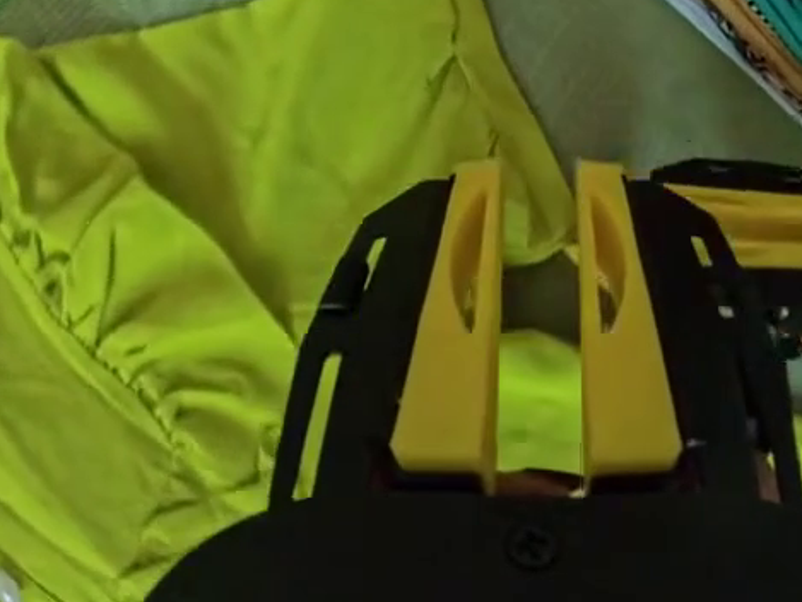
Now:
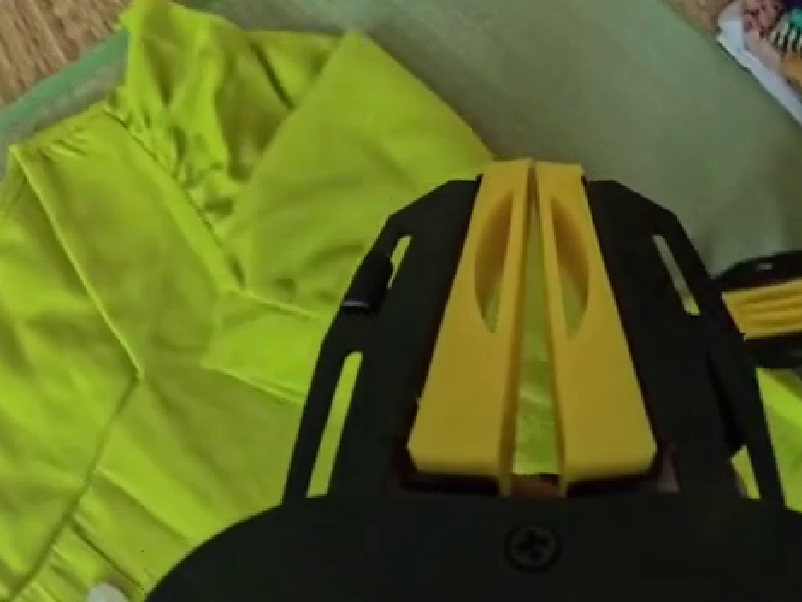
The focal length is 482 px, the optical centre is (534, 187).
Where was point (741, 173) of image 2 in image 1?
[611, 102]
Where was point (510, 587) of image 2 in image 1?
on the gripper
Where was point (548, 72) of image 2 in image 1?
[354, 11]
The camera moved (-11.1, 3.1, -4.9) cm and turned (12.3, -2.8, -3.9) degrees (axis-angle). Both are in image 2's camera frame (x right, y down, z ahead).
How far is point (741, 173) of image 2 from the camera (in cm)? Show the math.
Same point in image 1: (611, 102)
Lens distortion: too large to triangulate
Depth ≈ 42.3 cm
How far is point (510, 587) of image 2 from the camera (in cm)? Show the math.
Same point in image 1: it moves with the camera, so can't triangulate
Depth ≈ 4.3 cm
